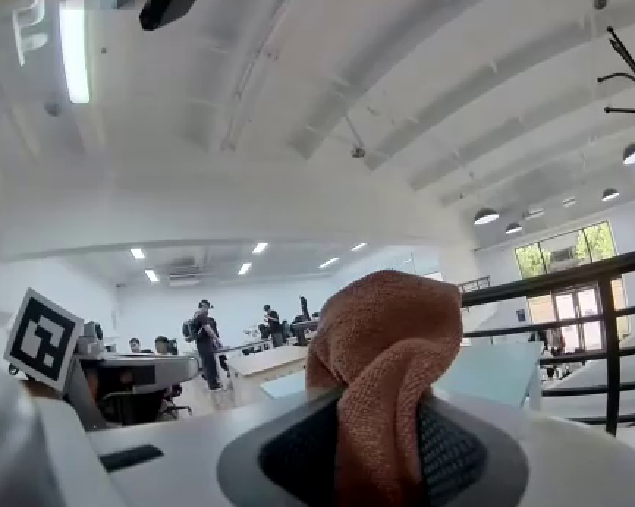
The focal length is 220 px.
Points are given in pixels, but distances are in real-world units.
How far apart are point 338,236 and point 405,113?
238.6 centimetres

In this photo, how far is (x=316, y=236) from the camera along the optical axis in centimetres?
362.9

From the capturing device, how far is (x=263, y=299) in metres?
6.52

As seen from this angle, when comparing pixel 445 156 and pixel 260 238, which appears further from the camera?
pixel 445 156

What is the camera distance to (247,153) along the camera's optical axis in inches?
132.14

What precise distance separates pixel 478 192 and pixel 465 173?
779 millimetres

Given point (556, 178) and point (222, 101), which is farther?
point (556, 178)

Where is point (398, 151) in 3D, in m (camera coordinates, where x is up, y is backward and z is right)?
(1.922, -3.761, 1.402)

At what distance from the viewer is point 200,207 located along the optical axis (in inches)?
110.66

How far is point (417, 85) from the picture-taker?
2.67 metres

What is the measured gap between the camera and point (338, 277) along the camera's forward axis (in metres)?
7.13

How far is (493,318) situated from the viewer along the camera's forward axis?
4931mm

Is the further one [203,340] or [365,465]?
[203,340]

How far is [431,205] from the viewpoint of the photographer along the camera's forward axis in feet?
17.63

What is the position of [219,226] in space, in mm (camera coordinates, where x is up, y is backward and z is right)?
(356, -2873, -1264)

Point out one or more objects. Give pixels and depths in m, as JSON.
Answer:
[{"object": "cloth", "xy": [384, 330], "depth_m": 0.093}]

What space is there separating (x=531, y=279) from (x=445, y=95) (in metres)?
3.50

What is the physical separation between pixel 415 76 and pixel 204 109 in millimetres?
2764
